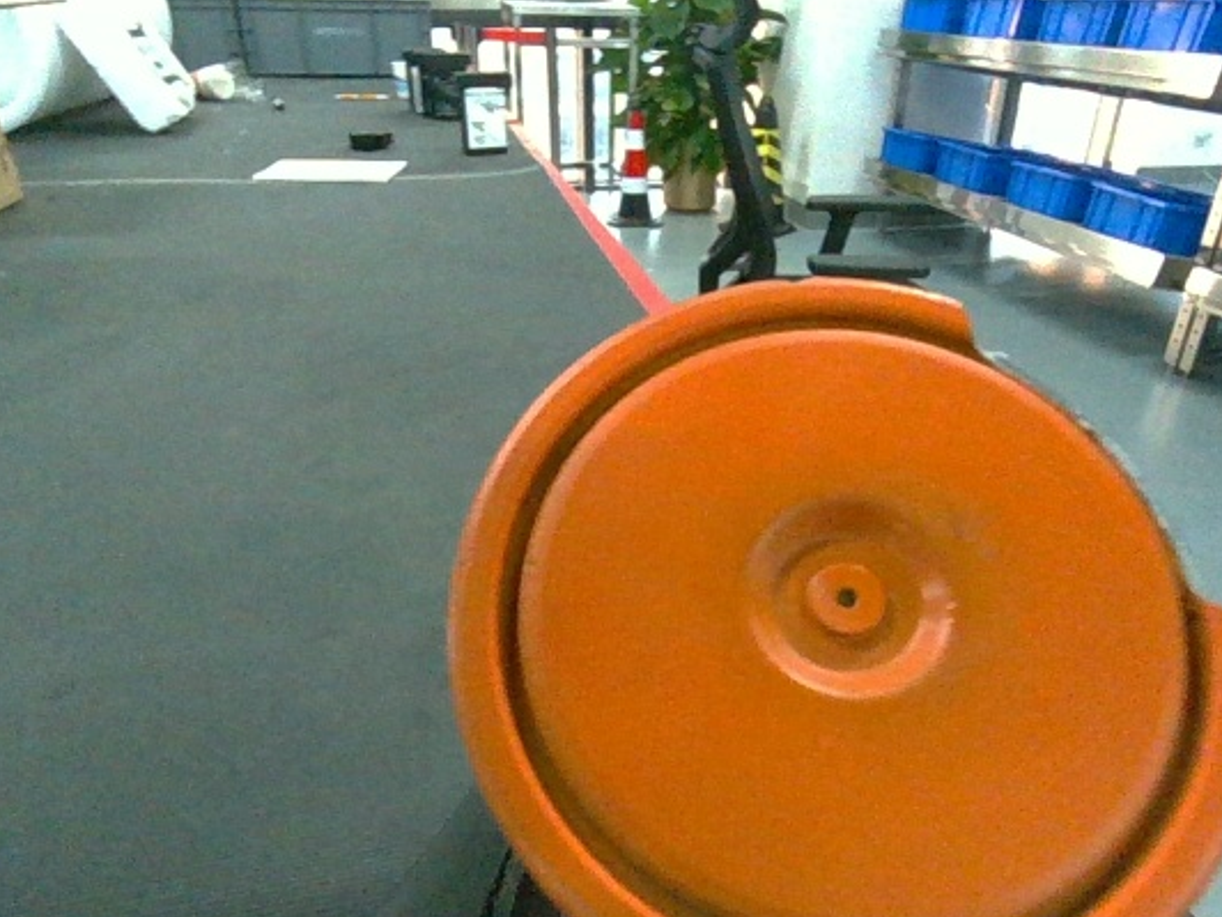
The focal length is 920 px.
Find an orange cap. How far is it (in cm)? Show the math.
Location: (860, 718)
Edges: (558, 902), (1111, 459)
Size in the image = √((1111 - 558)² + (902 - 459)²) = 709 px
Real size ≈ 5.0 cm
Distance = focal length · real size / size in the image = 920 · 5.0 / 709 = 6.5 cm
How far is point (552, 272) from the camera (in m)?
1.037
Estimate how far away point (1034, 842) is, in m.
0.065
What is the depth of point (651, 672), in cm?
6.6
